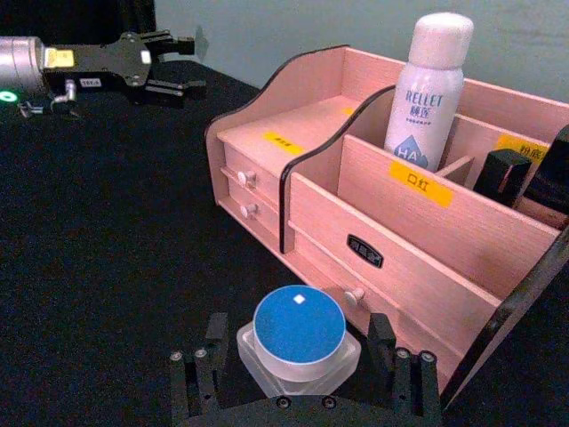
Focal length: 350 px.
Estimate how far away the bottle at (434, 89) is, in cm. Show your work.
Real span ≈ 4.2 cm
Edge pixels: (398, 79), (459, 97)
Span in pixels = sqrt((459 - 398)^2 + (97 - 79)^2) = 64 px
Depth = focal length * real span / span in pixels = 350 * 4.2 / 64 = 23.0 cm
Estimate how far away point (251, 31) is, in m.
0.641
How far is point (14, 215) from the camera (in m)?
0.369
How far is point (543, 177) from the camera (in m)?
0.199
